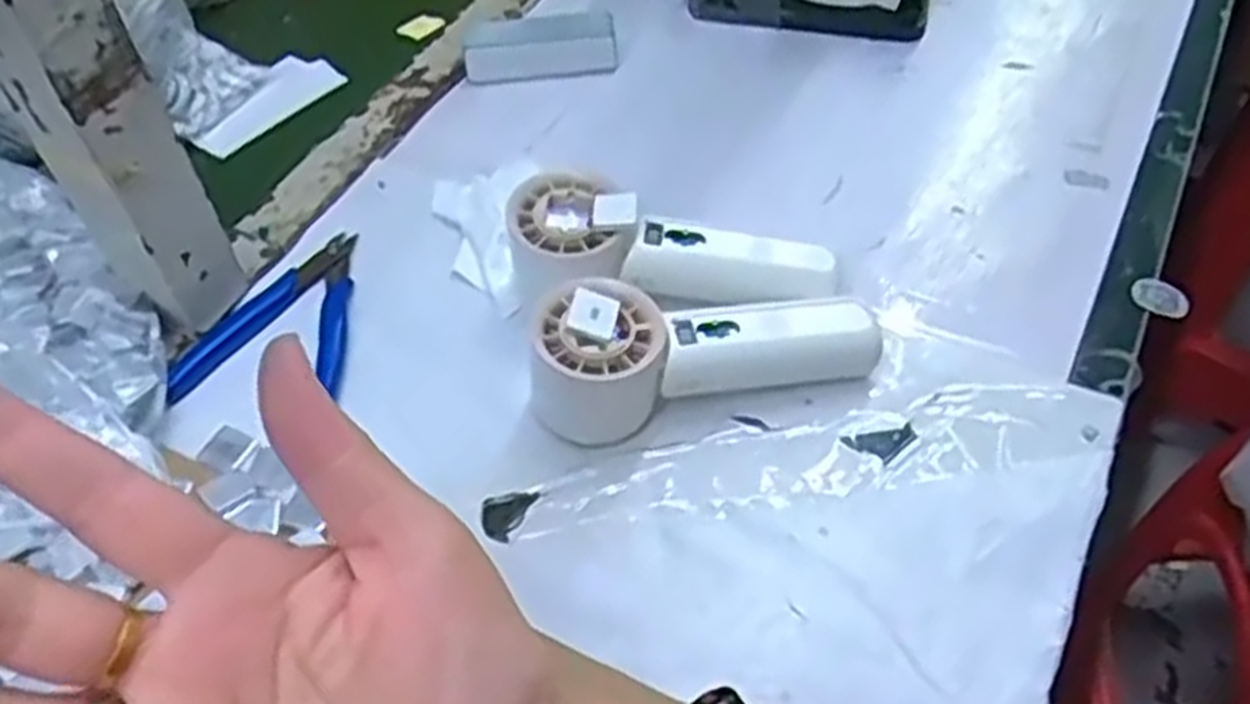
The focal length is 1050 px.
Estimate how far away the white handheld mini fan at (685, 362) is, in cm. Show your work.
Edge pixels: (531, 359), (879, 359)
Real size ≈ 15.8 cm
Size in the image = 879 − 531 = 348 px
Depth = focal length × real size ÷ size in the image = 1050 × 15.8 ÷ 348 = 47.7 cm
